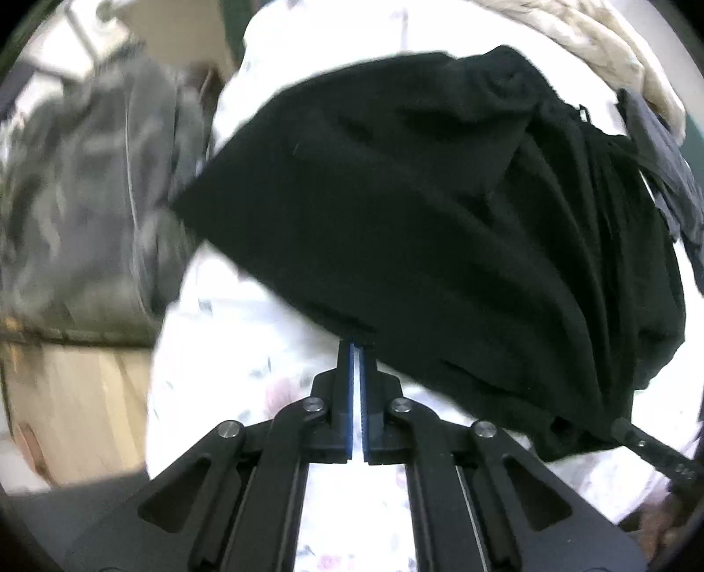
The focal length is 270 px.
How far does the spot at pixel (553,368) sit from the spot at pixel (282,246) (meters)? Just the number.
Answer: 0.175
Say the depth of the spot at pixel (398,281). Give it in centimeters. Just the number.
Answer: 12.6
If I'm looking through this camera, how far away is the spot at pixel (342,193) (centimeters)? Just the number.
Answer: 13.2
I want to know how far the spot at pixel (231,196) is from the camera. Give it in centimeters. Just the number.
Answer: 13.6
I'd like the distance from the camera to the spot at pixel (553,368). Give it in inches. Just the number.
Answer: 5.1
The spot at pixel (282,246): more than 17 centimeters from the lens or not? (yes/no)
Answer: No.
